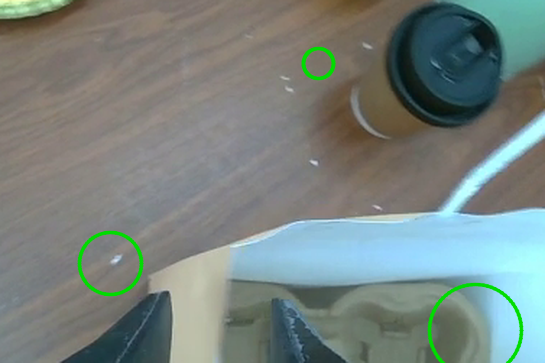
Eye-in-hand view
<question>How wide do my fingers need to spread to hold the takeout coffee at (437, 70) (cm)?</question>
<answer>8.4 centimetres</answer>
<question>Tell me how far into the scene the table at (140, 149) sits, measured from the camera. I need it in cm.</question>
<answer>42.7 centimetres</answer>
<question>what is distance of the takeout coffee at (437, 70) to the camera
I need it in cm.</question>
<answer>38.2 centimetres</answer>
